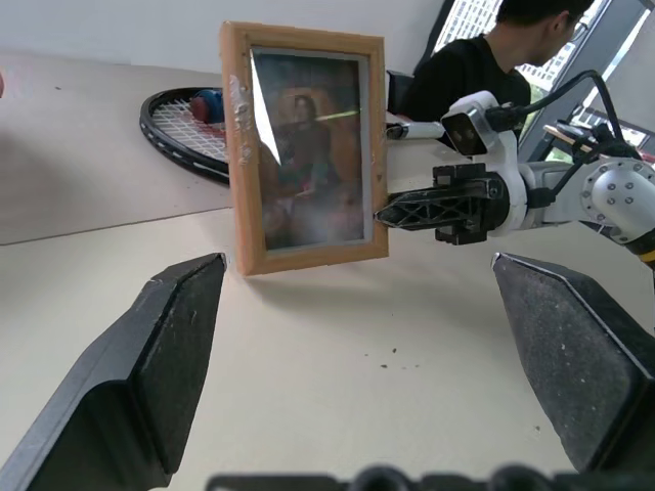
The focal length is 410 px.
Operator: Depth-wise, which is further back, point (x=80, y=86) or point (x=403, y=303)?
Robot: Probably point (x=80, y=86).
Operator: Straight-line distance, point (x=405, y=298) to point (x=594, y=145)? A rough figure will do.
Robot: Approximately 197mm.
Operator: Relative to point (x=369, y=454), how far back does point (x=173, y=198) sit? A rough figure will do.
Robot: Point (x=173, y=198) sits 133mm further back.
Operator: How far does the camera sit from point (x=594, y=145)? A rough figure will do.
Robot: It's about 324mm away.
